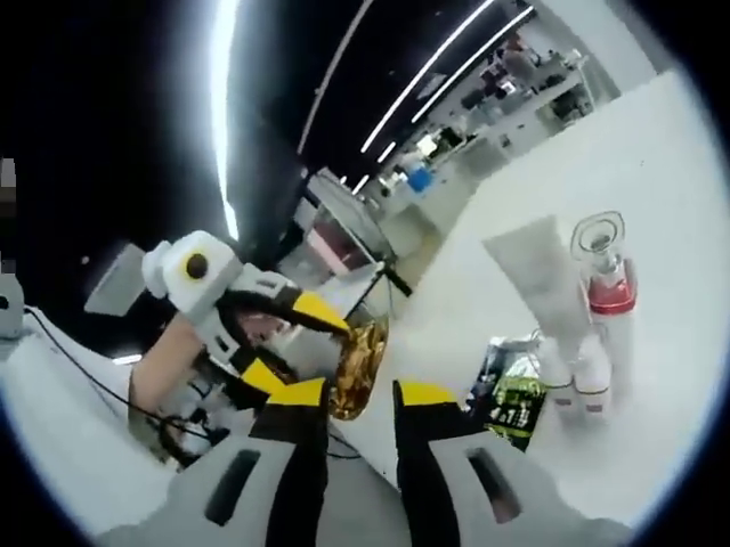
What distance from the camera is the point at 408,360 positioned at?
18.34 inches

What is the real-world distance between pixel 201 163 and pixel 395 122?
377.1 cm

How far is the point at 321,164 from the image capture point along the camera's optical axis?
172.22 inches

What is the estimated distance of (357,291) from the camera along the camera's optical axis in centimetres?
70.4

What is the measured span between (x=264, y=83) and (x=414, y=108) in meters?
3.249

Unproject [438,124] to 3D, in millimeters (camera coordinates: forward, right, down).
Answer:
(3883, 1506, -2935)

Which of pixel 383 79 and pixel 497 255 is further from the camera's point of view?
pixel 383 79

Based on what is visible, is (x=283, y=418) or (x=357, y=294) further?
(x=357, y=294)

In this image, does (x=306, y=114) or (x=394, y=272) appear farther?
(x=306, y=114)

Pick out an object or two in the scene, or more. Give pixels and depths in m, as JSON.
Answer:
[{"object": "green-and-black packet", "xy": [516, 401], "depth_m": 0.203}]

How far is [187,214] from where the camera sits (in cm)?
235.9

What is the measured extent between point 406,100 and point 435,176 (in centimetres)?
221.3

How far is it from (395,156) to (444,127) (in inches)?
49.37

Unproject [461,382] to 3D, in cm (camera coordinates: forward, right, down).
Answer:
(30.7, 14.6, 15.7)

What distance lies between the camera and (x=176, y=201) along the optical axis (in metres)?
2.061

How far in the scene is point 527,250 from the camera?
0.126 m

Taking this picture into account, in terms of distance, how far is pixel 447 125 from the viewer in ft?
12.496

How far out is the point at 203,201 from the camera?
7.875 feet
